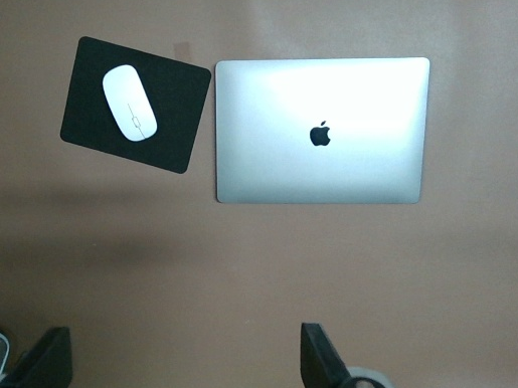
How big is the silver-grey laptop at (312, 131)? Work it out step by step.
Actual span ≈ 30.1 cm
Edges: (216, 132), (423, 130)
Span in the image = √((423 − 216)² + (132 − 130)²) = 207 px
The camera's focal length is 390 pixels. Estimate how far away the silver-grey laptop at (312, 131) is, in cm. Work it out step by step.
Distance from the camera = focal length × actual span ÷ span in the image = 390 × 30.1 ÷ 207 = 56.7 cm
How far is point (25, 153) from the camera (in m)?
0.620
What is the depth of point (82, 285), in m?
0.651
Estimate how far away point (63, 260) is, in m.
0.646
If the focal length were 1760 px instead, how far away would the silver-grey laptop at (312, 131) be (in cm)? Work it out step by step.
Distance from the camera = focal length × actual span ÷ span in the image = 1760 × 30.1 ÷ 207 = 255.9 cm
